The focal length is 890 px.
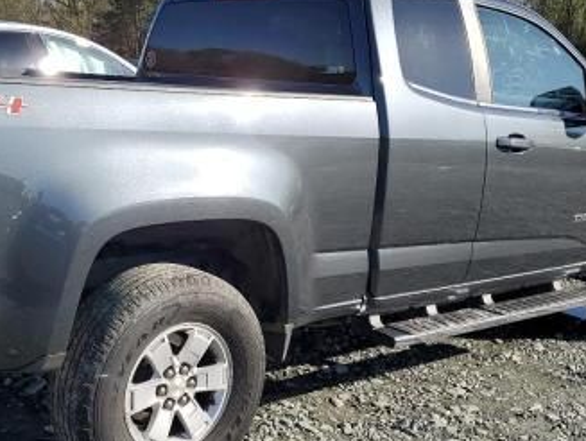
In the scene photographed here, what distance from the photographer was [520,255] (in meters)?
4.76

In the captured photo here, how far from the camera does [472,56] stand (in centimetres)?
450

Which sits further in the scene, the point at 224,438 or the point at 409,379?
the point at 409,379

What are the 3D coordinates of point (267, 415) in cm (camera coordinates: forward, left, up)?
(417, 12, -92)

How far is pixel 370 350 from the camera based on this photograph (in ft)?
17.2

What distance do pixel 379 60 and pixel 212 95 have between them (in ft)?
3.27

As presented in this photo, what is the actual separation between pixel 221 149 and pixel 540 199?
7.04 feet

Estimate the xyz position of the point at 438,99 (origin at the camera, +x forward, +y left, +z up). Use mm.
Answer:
(4195, -658, 553)

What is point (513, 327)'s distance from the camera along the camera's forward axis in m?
5.99

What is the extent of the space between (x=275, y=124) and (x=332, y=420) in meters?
1.52

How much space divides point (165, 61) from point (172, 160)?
6.09ft

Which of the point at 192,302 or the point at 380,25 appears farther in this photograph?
the point at 380,25

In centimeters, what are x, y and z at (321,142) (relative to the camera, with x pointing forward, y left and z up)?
(360, -11, 31)

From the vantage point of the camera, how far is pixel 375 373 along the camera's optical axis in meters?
4.86

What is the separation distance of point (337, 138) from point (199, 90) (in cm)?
69

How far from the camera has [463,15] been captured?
4523 mm

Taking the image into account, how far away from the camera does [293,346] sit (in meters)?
5.22

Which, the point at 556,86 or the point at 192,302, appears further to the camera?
the point at 556,86

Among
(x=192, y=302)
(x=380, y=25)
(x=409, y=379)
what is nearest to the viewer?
(x=192, y=302)

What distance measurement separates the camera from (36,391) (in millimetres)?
4187

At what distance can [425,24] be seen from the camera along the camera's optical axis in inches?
169

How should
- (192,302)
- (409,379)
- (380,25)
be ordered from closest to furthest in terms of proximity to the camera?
(192,302), (380,25), (409,379)

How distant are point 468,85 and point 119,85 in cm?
200
